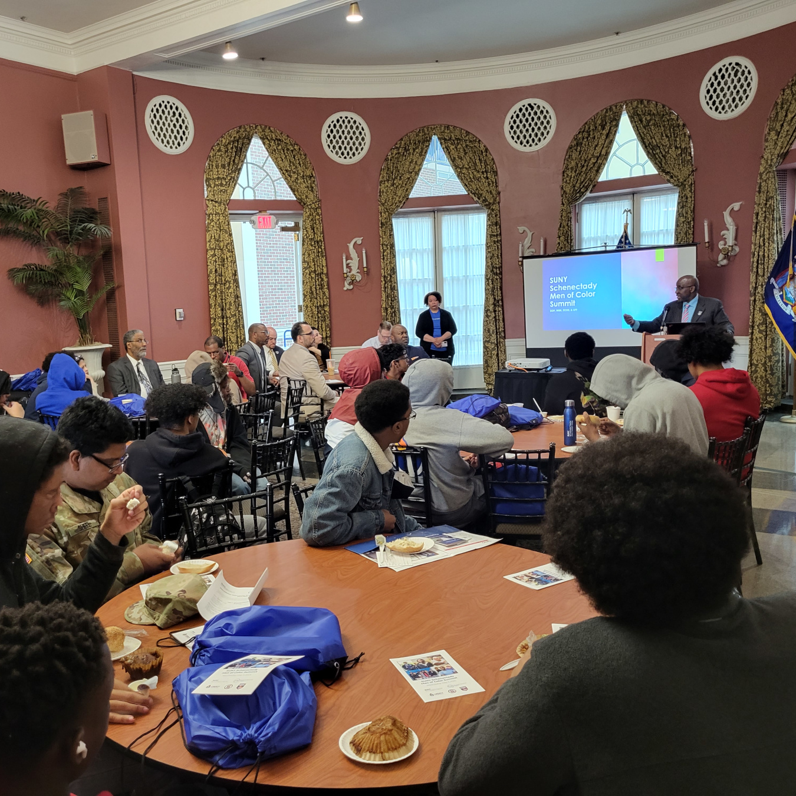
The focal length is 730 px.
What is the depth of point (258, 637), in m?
1.76
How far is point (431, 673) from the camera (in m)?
1.70
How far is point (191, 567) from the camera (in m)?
2.38
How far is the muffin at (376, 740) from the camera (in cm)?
142.9
